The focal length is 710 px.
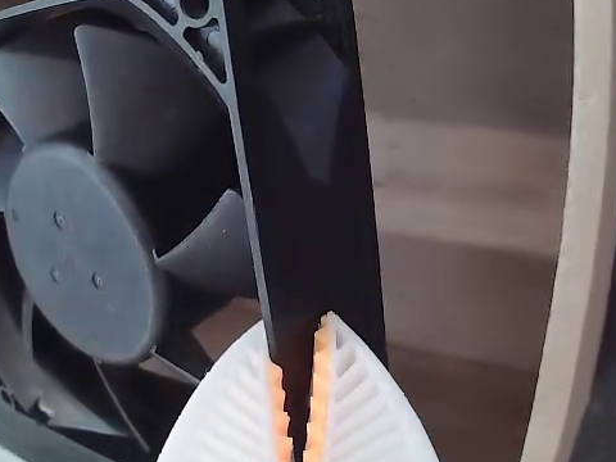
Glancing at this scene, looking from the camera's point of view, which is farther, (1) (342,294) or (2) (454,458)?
(2) (454,458)

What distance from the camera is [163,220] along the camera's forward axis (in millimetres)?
142

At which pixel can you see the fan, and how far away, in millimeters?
(90,247), 147 millimeters

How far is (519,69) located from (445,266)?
62 millimetres

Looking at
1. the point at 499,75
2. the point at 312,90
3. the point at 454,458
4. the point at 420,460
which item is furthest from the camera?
the point at 454,458

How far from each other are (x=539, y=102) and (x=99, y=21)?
0.376 feet

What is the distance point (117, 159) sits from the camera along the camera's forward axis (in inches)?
5.45

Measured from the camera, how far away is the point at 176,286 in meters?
0.144

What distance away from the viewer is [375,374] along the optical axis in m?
0.127

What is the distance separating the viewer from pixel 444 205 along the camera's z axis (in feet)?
0.660

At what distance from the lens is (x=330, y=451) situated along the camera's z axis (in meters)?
0.114

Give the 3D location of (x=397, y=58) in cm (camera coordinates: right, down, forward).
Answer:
(2.6, -4.9, 19.7)

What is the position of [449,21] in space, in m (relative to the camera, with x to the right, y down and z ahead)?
(0.040, -0.058, 0.186)

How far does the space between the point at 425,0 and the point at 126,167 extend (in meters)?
0.099

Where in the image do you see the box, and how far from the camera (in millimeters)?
(590, 220), 96 millimeters

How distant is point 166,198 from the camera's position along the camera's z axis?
0.142 meters

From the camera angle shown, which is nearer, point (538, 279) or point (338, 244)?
point (338, 244)

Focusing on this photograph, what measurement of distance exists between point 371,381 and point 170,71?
0.070 m

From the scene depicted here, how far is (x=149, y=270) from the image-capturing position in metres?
0.141
